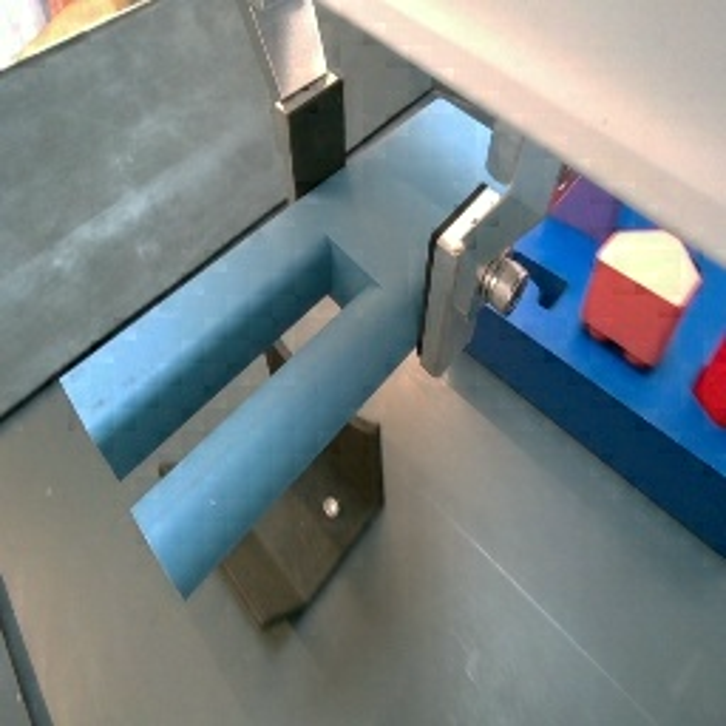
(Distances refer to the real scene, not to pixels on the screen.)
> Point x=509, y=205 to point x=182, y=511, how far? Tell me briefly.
Estimated: 9.0 centimeters.
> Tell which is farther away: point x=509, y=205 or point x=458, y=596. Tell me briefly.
I think point x=458, y=596.
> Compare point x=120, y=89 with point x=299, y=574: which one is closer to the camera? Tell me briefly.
Point x=299, y=574 sits closer.
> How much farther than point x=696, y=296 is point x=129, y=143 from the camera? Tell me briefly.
Around 12.5 centimeters, I think.
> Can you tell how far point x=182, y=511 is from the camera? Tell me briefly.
The camera is 9.7 centimeters from point x=182, y=511.
